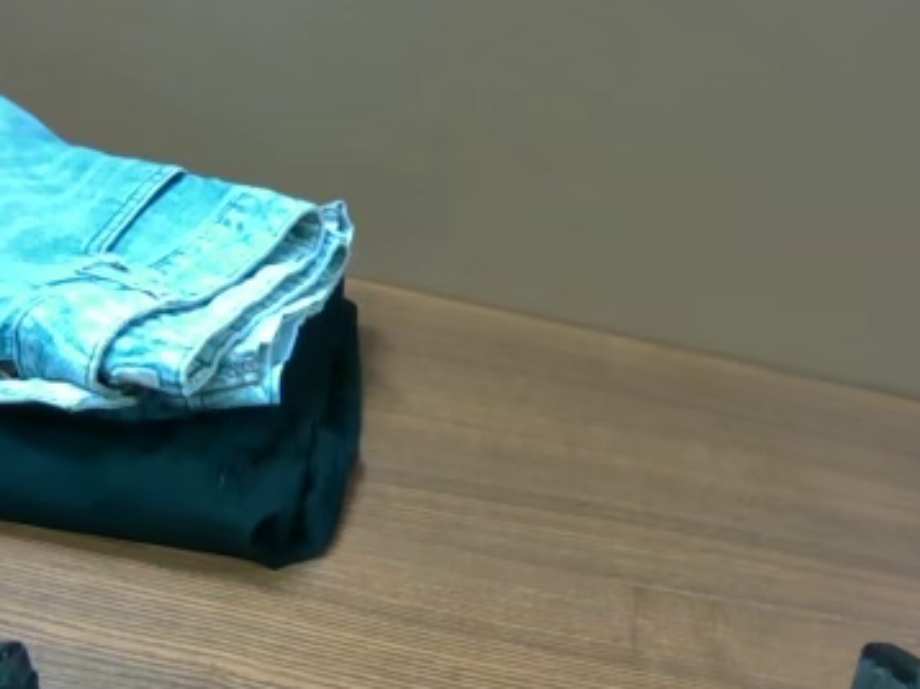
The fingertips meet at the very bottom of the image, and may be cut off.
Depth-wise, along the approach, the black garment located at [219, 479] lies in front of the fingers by 22 cm.
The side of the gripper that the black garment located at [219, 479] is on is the left.
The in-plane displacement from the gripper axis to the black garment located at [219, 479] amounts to 9 cm left and 11 cm down.
